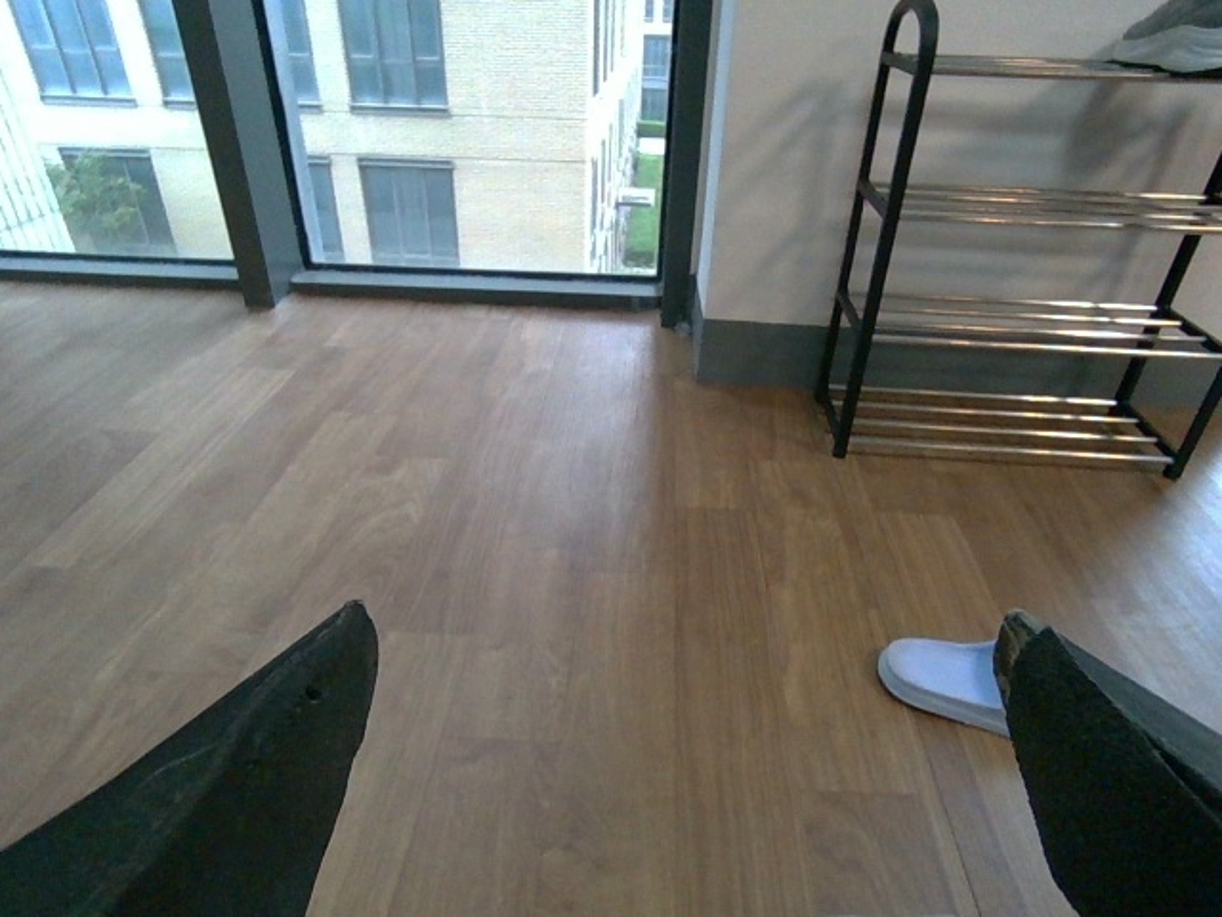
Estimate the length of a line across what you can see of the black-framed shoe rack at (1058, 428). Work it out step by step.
Physical span ≈ 50.5 cm
Opposite edges: (850, 221), (1179, 286)
Apparent span = √((1179 − 850)² + (286 − 221)²) = 335 px
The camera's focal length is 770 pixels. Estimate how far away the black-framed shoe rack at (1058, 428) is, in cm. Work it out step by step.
Distance from the camera = focal length × physical span ÷ apparent span = 770 × 50.5 ÷ 335 = 116.1 cm
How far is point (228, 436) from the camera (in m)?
1.123
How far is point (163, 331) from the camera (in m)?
1.459
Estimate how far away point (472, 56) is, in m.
1.441
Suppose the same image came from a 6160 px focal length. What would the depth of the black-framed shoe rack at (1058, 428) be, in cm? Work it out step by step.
Distance from the camera = focal length × physical span ÷ apparent span = 6160 × 50.5 ÷ 335 = 928.6 cm
